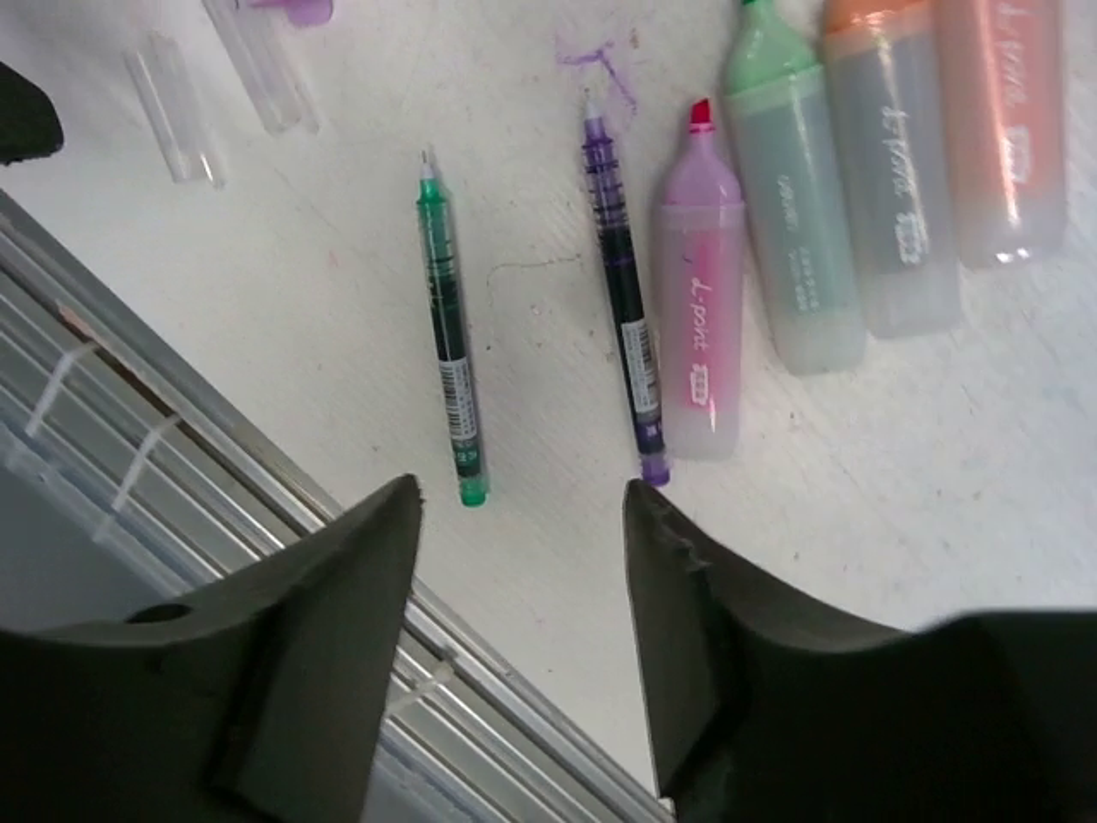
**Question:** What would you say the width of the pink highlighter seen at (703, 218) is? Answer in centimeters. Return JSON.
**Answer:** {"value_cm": 2.2}

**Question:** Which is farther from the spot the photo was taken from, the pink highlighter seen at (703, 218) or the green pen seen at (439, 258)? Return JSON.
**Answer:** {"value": "green pen"}

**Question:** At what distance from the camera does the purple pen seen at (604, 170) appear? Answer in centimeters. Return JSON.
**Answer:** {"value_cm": 18.9}

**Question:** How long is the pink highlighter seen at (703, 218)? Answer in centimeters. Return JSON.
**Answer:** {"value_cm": 10.2}

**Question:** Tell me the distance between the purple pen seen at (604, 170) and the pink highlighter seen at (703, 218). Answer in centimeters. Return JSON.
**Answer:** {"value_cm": 3.2}

